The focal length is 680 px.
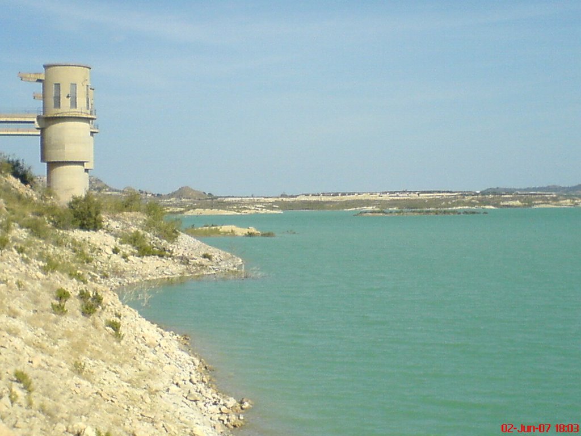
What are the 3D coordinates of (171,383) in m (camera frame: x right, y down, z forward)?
(-2.14, 2.98, 12.21)

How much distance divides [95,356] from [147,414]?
2.00 meters

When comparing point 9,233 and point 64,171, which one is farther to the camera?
point 64,171

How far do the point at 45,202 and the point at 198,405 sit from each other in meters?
21.7

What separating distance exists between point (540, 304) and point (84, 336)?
51.3 feet

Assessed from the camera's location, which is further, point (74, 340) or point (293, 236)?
point (293, 236)

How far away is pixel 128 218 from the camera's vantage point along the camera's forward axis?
35.3 m

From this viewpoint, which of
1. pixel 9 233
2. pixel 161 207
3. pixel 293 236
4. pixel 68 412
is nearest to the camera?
pixel 68 412

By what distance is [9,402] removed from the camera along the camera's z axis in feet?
27.1

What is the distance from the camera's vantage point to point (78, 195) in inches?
1262

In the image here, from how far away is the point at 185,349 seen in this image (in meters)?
15.6

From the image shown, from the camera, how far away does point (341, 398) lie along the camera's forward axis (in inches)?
493

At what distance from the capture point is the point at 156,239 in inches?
1312

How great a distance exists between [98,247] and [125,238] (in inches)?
109

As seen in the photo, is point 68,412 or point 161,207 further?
point 161,207

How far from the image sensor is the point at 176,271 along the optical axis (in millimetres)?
29969

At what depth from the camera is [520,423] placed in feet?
37.1

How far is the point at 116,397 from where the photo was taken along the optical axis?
10258mm

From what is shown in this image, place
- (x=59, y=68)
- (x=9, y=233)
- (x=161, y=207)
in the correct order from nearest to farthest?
(x=9, y=233) → (x=59, y=68) → (x=161, y=207)

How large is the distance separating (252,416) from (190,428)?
4.91 ft

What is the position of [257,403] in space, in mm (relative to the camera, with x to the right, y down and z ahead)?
(-585, 3323, 12141)

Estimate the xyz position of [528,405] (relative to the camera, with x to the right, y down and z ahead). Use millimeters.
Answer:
(4262, 3347, 12117)

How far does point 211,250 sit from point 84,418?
1096 inches
